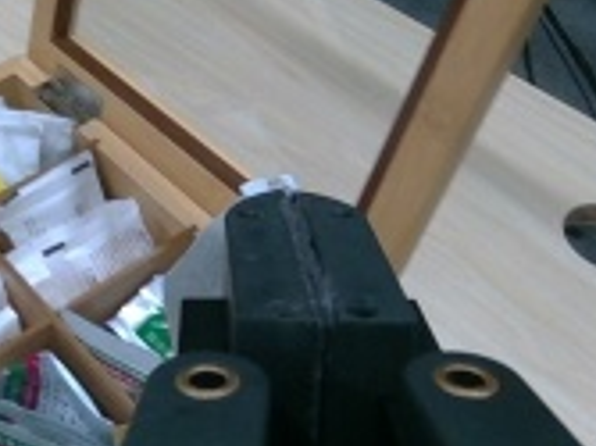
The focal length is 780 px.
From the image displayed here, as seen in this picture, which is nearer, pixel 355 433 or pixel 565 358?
pixel 355 433

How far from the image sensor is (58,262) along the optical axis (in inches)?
12.53

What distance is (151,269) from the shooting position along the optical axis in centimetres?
31.2

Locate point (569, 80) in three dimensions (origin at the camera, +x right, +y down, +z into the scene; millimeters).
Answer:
(529, -282, 1578)

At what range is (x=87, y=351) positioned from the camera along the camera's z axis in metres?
0.283

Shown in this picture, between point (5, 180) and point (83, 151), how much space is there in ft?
0.133

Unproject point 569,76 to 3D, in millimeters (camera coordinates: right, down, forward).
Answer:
(531, -291, 1584)

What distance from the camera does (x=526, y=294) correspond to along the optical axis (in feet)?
1.363

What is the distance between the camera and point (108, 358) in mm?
284

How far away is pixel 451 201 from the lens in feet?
1.492

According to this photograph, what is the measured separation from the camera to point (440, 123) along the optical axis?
9.93 inches

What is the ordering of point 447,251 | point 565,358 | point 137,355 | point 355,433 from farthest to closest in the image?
point 447,251
point 565,358
point 137,355
point 355,433

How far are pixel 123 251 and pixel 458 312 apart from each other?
17.4 cm

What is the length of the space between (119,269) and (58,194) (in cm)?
4.4

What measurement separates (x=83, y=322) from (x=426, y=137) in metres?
0.139

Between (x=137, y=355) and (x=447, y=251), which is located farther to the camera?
(x=447, y=251)

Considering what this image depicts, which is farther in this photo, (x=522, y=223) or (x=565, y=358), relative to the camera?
(x=522, y=223)

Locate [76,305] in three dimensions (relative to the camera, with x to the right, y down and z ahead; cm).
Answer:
(-8.4, 3.1, 28.9)

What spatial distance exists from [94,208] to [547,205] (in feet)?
0.856

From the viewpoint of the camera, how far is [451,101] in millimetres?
248

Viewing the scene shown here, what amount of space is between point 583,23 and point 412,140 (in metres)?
1.614

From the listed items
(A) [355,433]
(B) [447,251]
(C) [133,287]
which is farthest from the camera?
(B) [447,251]

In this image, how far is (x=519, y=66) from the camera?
1594 mm
